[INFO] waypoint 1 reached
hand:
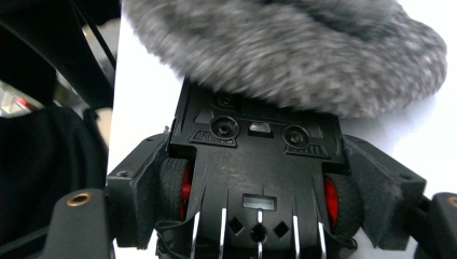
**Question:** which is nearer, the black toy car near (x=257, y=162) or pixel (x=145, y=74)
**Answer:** The black toy car near (x=257, y=162) is closest.

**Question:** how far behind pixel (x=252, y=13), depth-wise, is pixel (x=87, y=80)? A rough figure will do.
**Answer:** Depth difference is 0.34 m.

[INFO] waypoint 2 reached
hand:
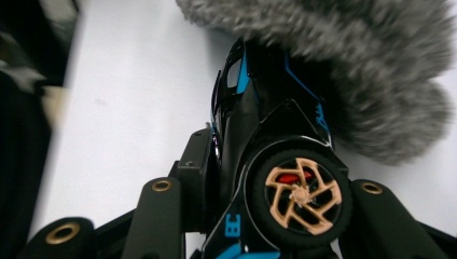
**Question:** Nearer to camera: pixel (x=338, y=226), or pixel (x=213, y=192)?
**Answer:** It's pixel (x=338, y=226).

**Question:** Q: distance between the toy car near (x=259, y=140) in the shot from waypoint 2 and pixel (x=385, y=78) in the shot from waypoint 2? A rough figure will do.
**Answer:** It comes to 0.06 m.

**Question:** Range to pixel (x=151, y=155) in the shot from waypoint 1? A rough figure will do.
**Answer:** I'd estimate 0.07 m.

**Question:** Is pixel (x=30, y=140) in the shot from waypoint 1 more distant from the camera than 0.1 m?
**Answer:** yes

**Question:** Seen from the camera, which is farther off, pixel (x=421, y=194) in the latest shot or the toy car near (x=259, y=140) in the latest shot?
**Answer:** I'd go with pixel (x=421, y=194) in the latest shot.

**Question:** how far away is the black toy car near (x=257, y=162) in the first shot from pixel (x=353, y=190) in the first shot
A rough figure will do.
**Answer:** approx 0.03 m

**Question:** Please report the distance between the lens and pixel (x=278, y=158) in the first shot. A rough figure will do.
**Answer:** I'd say 0.08 m.

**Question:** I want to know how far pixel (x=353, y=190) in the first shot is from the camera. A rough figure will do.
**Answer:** Estimated at 0.07 m.

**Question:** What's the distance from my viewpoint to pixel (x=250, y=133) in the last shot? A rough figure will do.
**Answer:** It's roughly 0.07 m from the lens.

